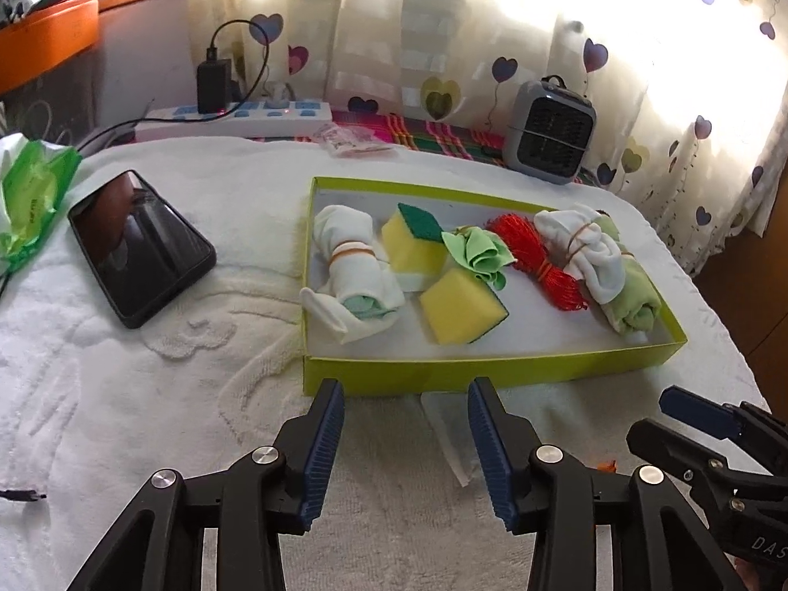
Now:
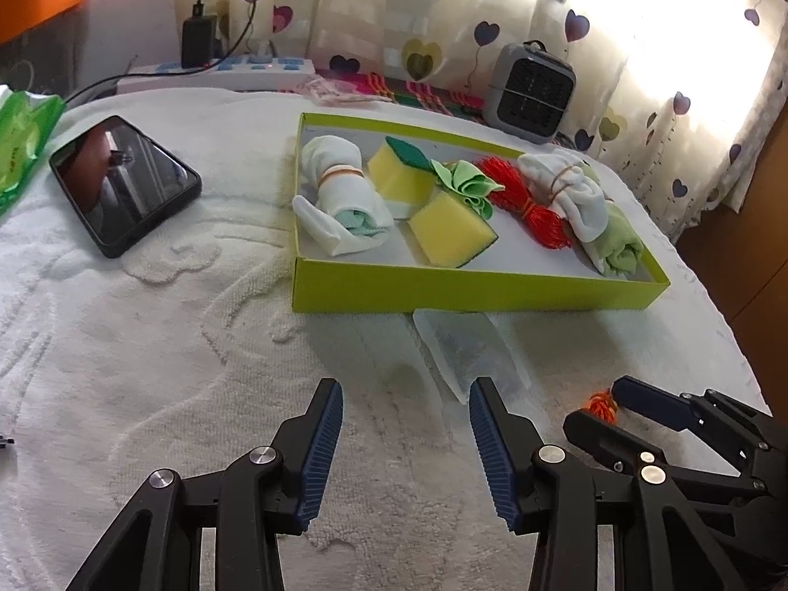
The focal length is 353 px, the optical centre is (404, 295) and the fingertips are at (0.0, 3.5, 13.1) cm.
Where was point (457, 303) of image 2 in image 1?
[465, 385]
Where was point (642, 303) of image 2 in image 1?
[659, 361]
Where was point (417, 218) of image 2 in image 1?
[428, 295]
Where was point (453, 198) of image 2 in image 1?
[464, 275]
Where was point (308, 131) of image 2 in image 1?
[320, 195]
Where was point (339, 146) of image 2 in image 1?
[350, 220]
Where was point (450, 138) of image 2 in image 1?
[466, 197]
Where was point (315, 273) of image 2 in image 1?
[323, 364]
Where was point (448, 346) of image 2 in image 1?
[453, 428]
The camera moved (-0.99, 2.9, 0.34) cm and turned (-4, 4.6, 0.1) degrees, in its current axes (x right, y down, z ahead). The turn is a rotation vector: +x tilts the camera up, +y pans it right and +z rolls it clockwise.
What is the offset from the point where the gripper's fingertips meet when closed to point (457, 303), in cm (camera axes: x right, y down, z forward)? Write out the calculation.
Match in image 1: (465, 385)
Lens distortion: small
Without the rotation = (465, 385) rotated by (4, -4.6, -0.1) degrees = (436, 358)
Disparity in y = 358 - 303 = 55 px
Pixels from centre = 358 - 295 = 63 px
Depth = (focal length * move down - pixels from centre * move ahead) / disparity = (353 * 2.9 - 63 * 0.34) / 55 = (1023.7 - 21.42) / 55 = 1002.28 / 55 = 18.2 cm
Right of the camera = (x - centre x) * depth / focal length = (457 - 404) * 18.2 / 353 = 2.7 cm
Down from the camera = (y - centre y) * depth / focal length = (303 - 295) * 18.2 / 353 = 0.4 cm
From the fingertips = (right, down, depth) - fingertips = (2.7, 0.4, 18.2) - (0.0, 3.5, 13.1) = (2.7, -3.1, 5.1) cm
If I closed now, would that point be between the fingertips? no
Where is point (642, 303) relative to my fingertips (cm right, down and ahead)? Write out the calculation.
Match in image 1: (659, 361)
Lens distortion: too large to triangulate
Depth ~ 23.8 cm
Right of the camera ~ 19.3 cm
Down from the camera ~ 0.6 cm
From the fingertips = (right, down, depth) - fingertips = (19.3, 0.6, 23.8) - (0.0, 3.5, 13.1) = (19.3, -2.9, 10.7) cm
If I closed now, would that point be between the fingertips? no
